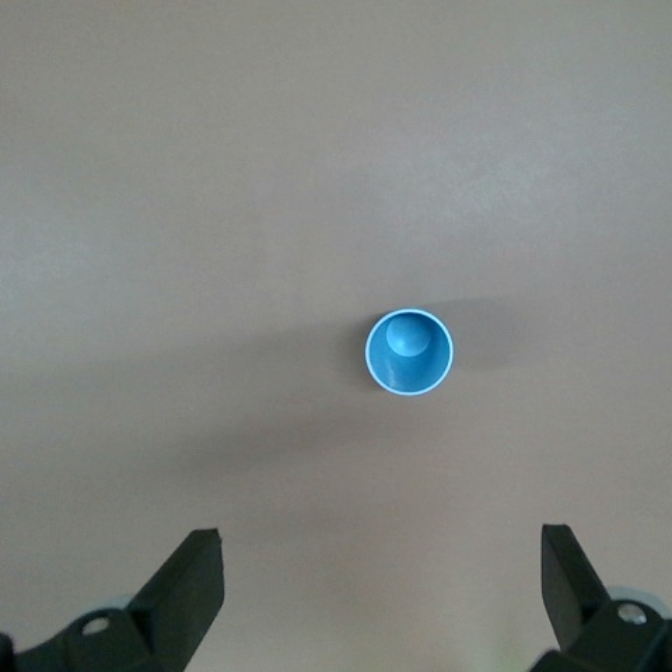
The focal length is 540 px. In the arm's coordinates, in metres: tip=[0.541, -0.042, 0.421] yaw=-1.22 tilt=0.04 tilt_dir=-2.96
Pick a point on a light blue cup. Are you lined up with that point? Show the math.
Light blue cup: at (409, 350)
Spot straight below the gripper: (406, 334)
Offset right in the picture ~ 0.003 m
Offset up in the picture ~ -0.017 m
Picture right, in the arm's axes = (cos(yaw), sin(yaw)) = (cos(-1.22), sin(-1.22)) = (0.344, -0.939)
Picture up, in the arm's axes = (-sin(yaw), cos(yaw)) = (0.939, 0.344)
Move = offset right * picture right + offset up * picture up = 0.003 * (0.344, -0.939) + (-0.017) * (0.939, 0.344) = (-0.015, -0.009) m
Target = tip + move = (0.541, -0.042) + (-0.015, -0.009) = (0.526, -0.051) m
Distance to move = sqrt((-0.015)**2 + (-0.009)**2) = 0.017 m
Lined up (within 0.02 m)? 0.017 < 0.02, so yes
